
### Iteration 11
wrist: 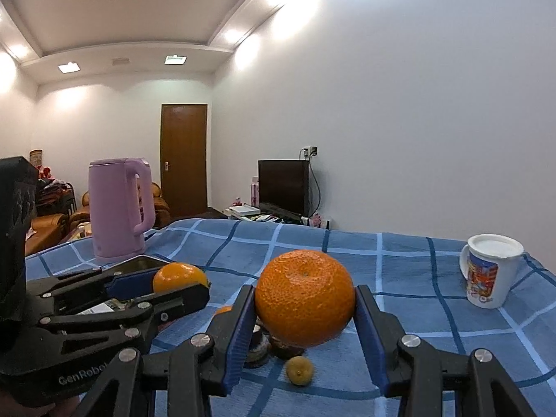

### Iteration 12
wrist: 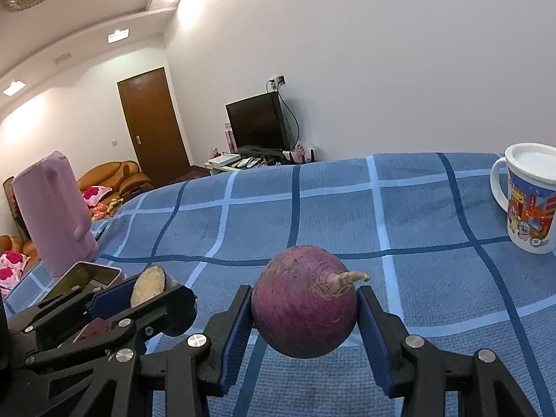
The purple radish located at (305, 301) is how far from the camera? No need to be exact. 9 cm
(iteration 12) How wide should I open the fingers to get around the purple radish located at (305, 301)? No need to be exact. 5 cm
